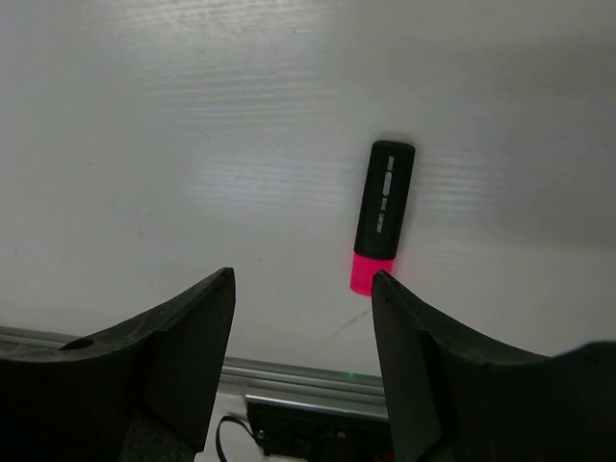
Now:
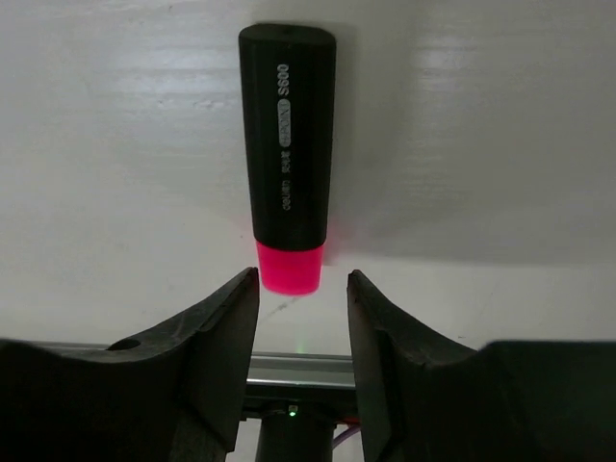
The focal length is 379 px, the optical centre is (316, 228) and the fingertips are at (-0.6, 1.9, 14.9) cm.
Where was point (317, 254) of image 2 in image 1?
[390, 265]
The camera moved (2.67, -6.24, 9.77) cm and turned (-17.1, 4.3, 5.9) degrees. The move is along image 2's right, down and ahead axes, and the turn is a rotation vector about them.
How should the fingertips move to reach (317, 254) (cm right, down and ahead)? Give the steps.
Match in image 1: (390, 265)
Lens distortion: small
Without the rotation = (390, 265) rotated by (17.1, -4.3, -5.9) degrees = (359, 145)
Disparity in y = 145 - 254 = -109 px
Pixels from centre = 145 - 228 = -83 px
Depth = (focal length * move down - pixels from centre * move ahead) / disparity = (379 * (-6.24) - (-83) * 9.77) / (-109) = (-2364.96 - (-810.91)) / (-109) = -1554.05 / (-109) = 14.3 cm
Right of the camera = (x - centre x) * depth / focal length = (317 - 316) * 14.3 / 379 = 0.0 cm
Down from the camera = (y - centre y) * depth / focal length = (254 - 228) * 14.3 / 379 = 1.0 cm
From the fingertips = (right, down, depth) - fingertips = (0.0, 1.0, 14.3) - (-0.6, 1.9, 14.9) = (0.6, -0.9, -0.6) cm
Between the fingers? maybe
